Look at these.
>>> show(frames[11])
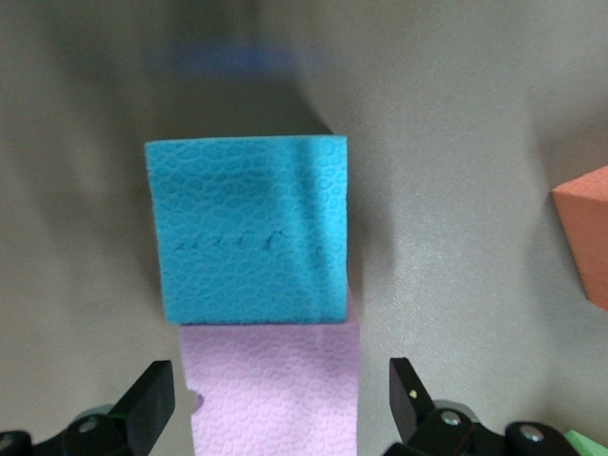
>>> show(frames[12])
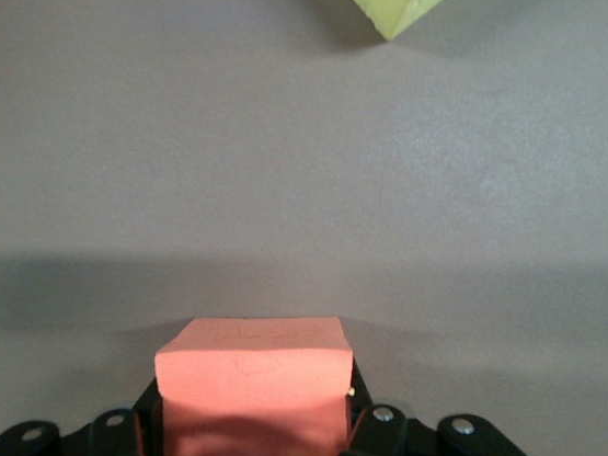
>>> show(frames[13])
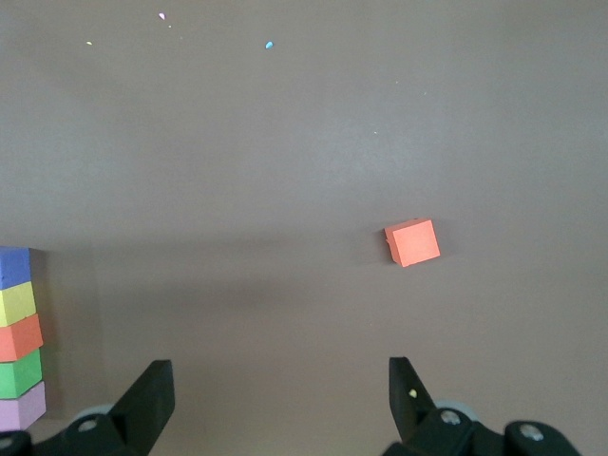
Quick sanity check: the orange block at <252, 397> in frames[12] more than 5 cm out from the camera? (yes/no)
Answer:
yes
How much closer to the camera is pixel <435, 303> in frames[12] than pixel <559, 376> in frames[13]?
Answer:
46.6 cm
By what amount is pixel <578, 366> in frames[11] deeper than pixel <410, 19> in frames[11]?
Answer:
3.6 cm
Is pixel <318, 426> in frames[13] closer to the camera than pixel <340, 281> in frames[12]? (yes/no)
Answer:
no
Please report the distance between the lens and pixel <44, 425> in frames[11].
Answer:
20.1 cm
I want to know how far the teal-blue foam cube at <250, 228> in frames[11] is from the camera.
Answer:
11.8 cm
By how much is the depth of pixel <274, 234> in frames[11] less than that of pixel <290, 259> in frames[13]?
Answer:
51.3 cm
